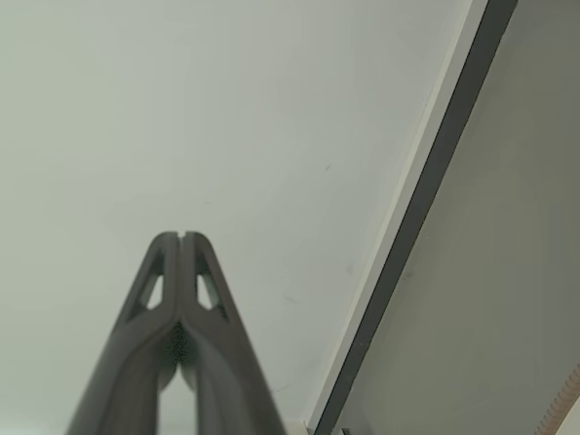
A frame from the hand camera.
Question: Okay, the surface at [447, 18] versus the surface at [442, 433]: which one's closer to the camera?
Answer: The surface at [447, 18].

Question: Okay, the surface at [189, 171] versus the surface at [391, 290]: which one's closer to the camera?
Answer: The surface at [189, 171].

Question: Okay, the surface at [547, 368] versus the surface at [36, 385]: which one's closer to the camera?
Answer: The surface at [547, 368].

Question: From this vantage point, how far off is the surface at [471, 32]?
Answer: 27.9in.

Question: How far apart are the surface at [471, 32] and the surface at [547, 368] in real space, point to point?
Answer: 17.5in.

